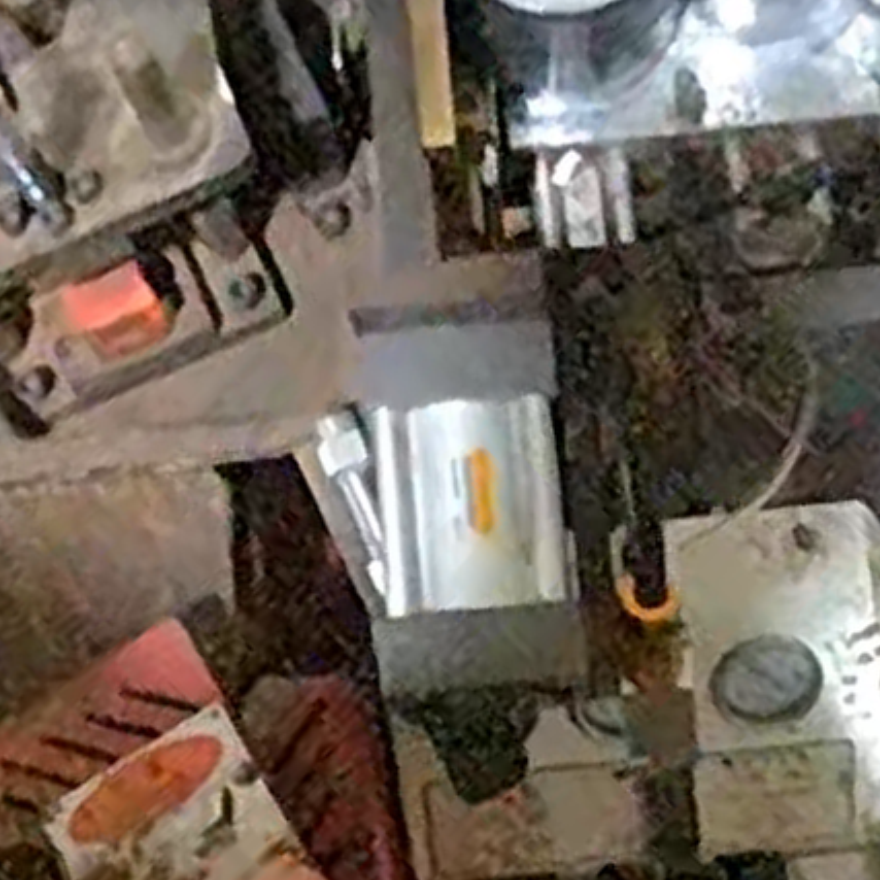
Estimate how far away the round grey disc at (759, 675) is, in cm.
77.0
